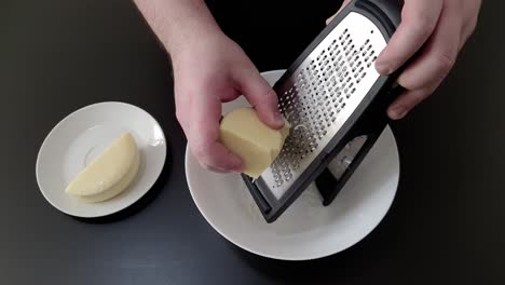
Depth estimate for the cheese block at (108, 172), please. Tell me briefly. That's 73.2 centimeters.
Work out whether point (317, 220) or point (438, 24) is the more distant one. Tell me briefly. Farther: point (317, 220)
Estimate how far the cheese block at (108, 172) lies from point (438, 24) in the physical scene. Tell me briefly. I'd say 38.2 centimeters.
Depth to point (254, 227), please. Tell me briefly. Close to 68.3 centimeters.
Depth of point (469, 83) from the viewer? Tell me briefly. Its depth is about 80.2 centimeters.
